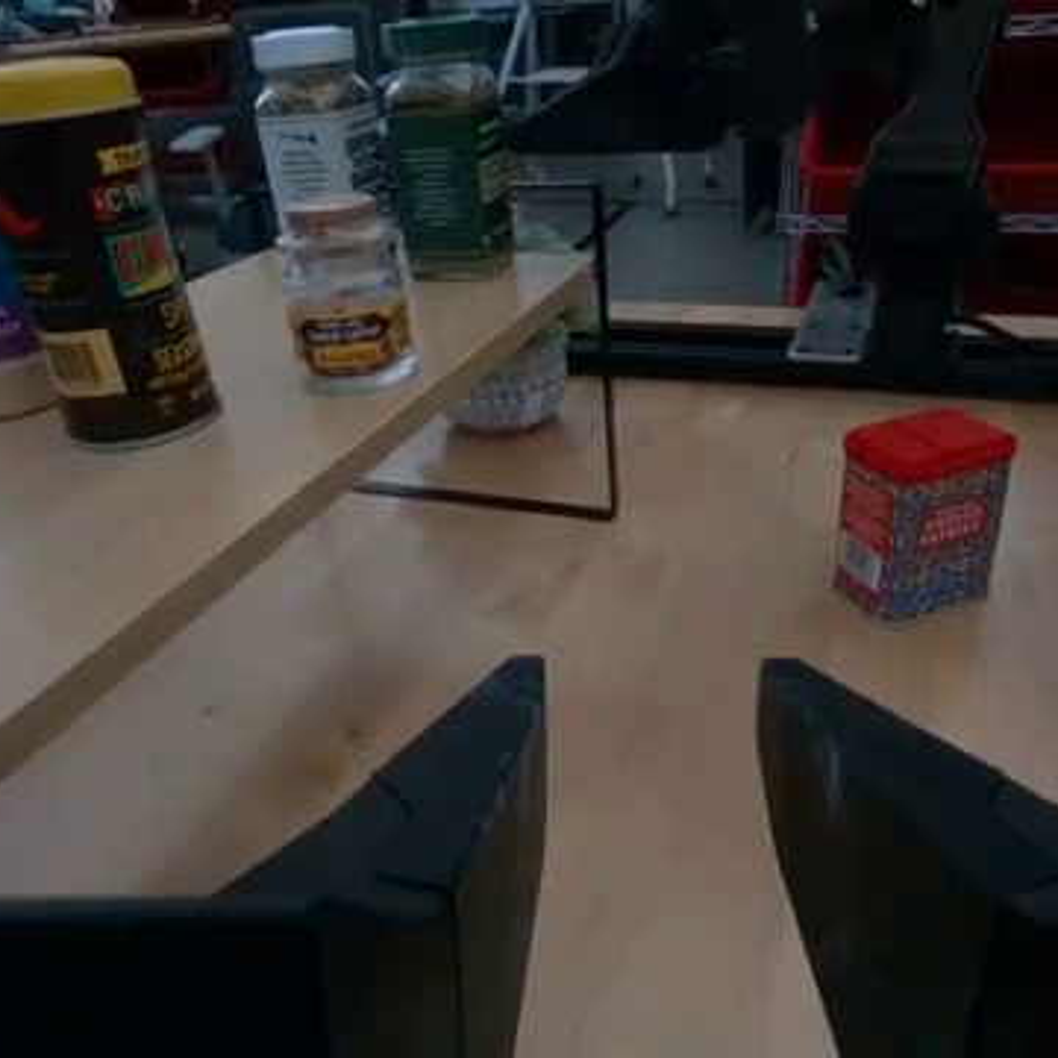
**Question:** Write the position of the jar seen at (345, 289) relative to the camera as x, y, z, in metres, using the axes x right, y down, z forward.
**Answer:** (-0.074, -0.082, 0.313)

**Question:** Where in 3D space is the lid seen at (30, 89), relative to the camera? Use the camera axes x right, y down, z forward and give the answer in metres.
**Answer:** (-0.143, -0.118, 0.249)

